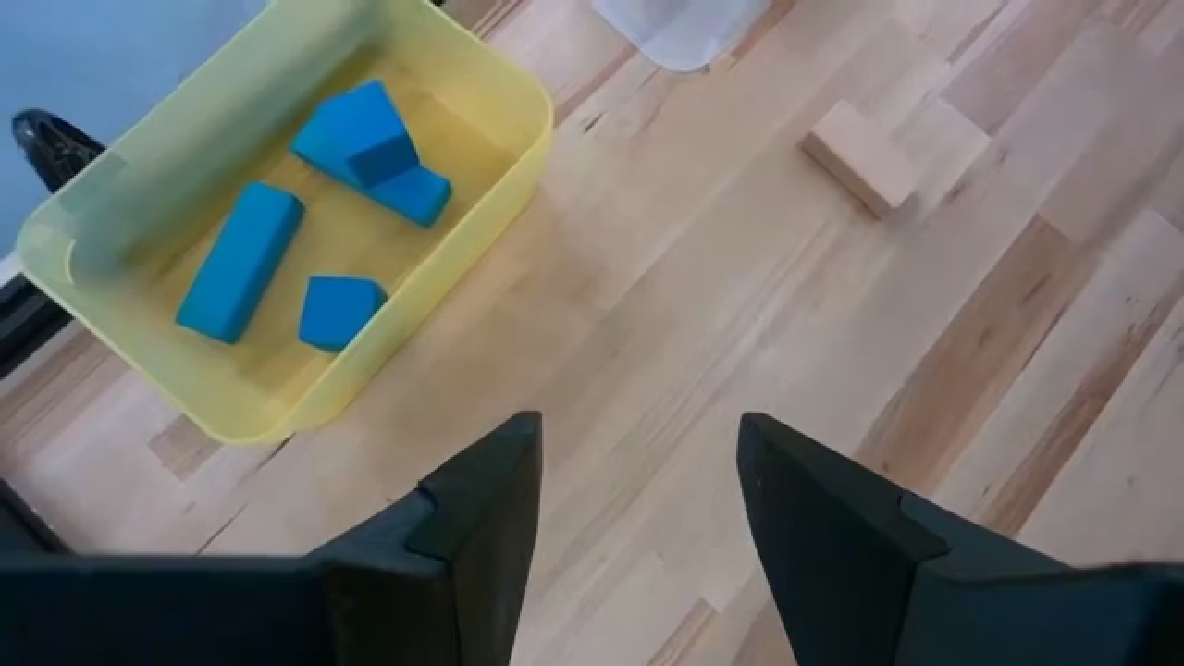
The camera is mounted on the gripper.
<question>Suppose I mirror this picture across its vertical axis. Would the blue bar block at 224,296 then appear on the right or left?</question>
<answer>Right</answer>
<question>Suppose the picture is shown in a mirror. Does the blue bar block at 224,296 then appear on the right?</question>
<answer>Yes</answer>
